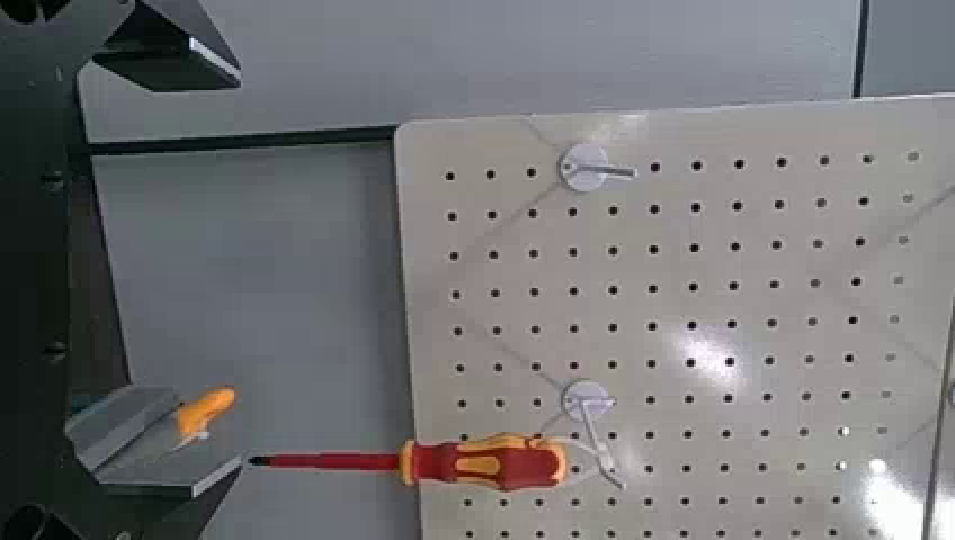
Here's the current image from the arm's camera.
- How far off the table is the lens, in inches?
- 15 inches
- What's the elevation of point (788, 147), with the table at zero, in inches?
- 1 inch
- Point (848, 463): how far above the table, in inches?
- 1 inch
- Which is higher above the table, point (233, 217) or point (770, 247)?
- Point (770, 247)
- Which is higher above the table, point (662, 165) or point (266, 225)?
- Point (662, 165)
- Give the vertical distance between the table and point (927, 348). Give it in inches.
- 1 inch
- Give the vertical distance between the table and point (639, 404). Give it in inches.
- 1 inch
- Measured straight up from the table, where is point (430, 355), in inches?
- 1 inch
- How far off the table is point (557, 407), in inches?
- 1 inch
